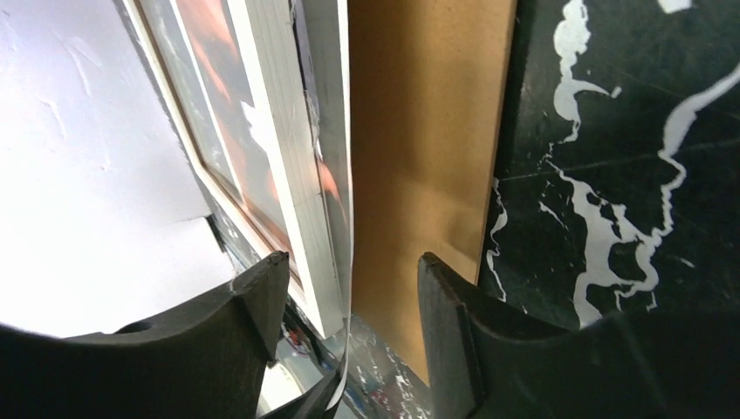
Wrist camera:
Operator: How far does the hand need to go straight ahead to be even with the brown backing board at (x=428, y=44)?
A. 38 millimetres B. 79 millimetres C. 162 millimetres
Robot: A
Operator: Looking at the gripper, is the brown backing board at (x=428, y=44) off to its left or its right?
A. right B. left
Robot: A
